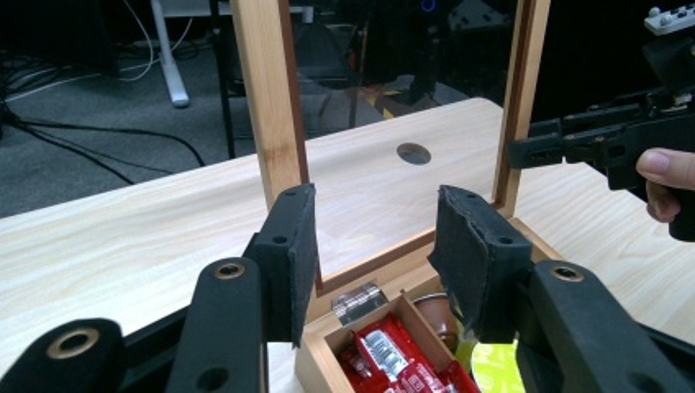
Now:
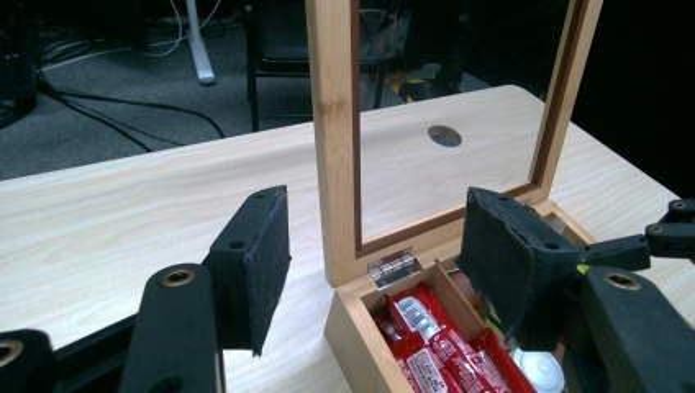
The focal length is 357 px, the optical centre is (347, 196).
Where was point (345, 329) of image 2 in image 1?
[311, 372]
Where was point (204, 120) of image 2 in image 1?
[179, 143]
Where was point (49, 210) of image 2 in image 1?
[0, 261]
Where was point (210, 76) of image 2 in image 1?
[184, 98]
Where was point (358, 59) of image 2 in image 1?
[299, 103]
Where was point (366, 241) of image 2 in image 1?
[328, 278]
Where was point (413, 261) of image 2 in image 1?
[379, 293]
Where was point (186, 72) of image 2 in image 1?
[159, 96]
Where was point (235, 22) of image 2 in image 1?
[207, 42]
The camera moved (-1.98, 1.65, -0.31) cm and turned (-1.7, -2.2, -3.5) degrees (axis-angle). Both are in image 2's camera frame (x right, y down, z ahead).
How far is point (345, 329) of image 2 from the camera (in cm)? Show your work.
In image 1: (311, 372)
Lens distortion: small
Corrected for the turn = (311, 372) rotated by (1.7, 2.2, 3.5) degrees = (315, 356)
Disparity in x = 315 − 345 = -30 px
Pixels from centre = 315 − 347 = -32 px
Depth = (focal length × move right − pixels from centre × move ahead) / disparity = (357 × (-1.98) − (-32) × (-0.31)) / (-30) = (-706.86 − 9.92) / (-30) = -716.78 / (-30) = 23.9 cm
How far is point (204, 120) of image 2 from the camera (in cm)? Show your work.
In image 1: (179, 143)
Lens distortion: small
Corrected for the turn = (179, 143) rotated by (1.7, 2.2, 3.5) degrees = (198, 123)
Disparity in x = 198 − 204 = -6 px, too small to triangulate
Estimated depth ≈ 142.2 cm
